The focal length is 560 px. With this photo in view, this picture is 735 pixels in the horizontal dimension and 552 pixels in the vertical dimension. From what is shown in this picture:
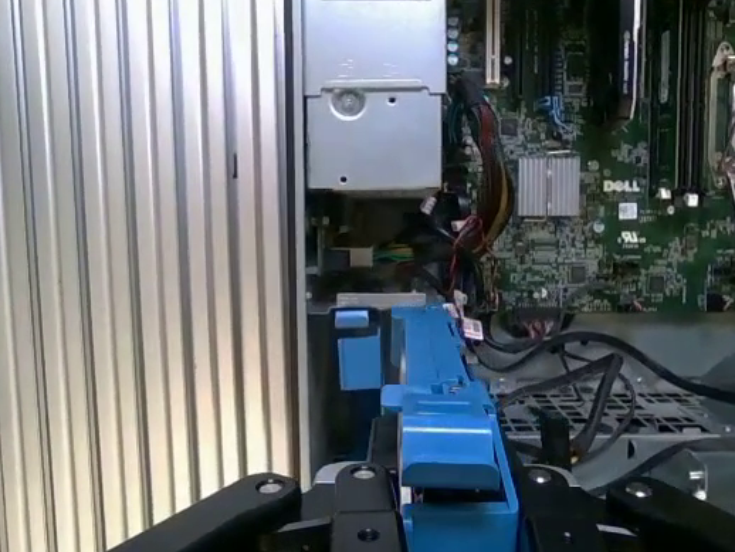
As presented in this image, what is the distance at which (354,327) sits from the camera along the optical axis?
11.07 inches

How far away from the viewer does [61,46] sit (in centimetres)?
44.5

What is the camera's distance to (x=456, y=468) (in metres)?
0.104

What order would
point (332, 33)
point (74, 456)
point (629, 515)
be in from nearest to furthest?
point (629, 515) → point (332, 33) → point (74, 456)

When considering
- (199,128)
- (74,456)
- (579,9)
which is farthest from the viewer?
(74,456)

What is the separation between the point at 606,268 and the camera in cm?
41.0

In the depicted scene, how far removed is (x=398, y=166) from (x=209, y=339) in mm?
259

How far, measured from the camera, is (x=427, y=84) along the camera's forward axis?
0.260 m

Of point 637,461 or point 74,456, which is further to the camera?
point 74,456

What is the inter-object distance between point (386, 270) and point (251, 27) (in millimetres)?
231

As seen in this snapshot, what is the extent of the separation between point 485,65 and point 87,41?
0.309 meters

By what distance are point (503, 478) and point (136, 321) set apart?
0.418m

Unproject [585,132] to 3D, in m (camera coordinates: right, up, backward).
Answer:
(0.159, 0.104, -0.401)

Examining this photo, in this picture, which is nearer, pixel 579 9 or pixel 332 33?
pixel 332 33

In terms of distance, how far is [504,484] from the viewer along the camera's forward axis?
0.106m

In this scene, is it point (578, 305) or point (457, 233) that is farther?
point (578, 305)

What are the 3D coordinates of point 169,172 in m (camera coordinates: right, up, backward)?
(-0.156, 0.082, -0.449)

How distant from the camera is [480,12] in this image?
0.393m

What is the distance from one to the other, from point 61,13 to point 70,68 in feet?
0.135

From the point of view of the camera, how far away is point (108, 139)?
45.1 centimetres

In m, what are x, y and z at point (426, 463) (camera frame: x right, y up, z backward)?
(0.011, -0.035, -0.105)

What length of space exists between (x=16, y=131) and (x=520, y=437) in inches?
17.79

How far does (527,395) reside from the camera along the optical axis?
0.409 meters
